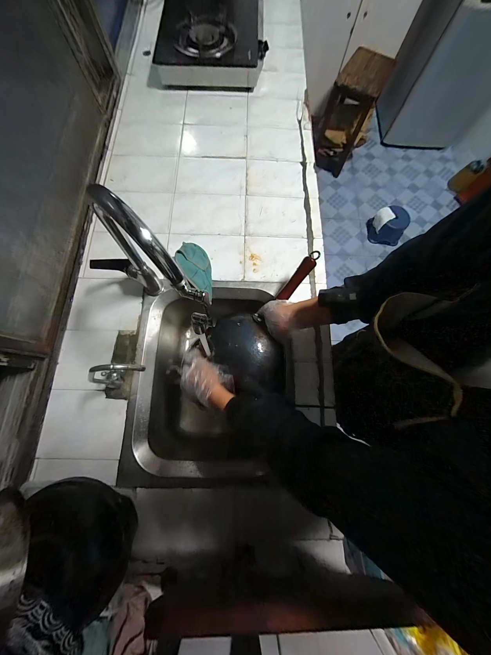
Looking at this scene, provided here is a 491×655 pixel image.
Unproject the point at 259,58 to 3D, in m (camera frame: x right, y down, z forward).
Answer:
(0.053, -0.995, 0.803)

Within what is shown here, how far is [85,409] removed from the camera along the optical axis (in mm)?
522

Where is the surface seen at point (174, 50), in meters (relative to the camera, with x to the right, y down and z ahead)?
(-0.250, -0.969, 0.758)

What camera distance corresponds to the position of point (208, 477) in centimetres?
49.8

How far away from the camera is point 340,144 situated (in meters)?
1.558

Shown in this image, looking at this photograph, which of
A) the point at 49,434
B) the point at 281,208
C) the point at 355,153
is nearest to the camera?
the point at 49,434

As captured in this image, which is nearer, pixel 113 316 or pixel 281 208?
pixel 113 316

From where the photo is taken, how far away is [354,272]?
1611mm

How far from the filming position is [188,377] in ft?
1.598

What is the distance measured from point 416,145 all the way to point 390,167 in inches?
11.54

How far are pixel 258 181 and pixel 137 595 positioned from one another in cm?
105.9

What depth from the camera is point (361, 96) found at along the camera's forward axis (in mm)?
1367

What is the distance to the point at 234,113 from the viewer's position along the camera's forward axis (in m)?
0.809

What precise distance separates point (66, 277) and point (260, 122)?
0.833 meters

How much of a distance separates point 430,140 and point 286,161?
1.945 metres

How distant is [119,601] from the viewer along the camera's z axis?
15.69 inches

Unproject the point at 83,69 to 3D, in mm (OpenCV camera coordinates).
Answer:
(-477, -756, 636)

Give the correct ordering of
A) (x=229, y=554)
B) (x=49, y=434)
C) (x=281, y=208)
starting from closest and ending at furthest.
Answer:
(x=229, y=554), (x=49, y=434), (x=281, y=208)

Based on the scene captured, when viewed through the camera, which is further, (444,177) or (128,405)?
(444,177)

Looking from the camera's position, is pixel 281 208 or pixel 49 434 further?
pixel 281 208

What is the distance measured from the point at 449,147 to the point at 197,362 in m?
2.667

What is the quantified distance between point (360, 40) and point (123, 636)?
2.844 meters

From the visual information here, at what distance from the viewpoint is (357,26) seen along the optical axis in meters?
1.319
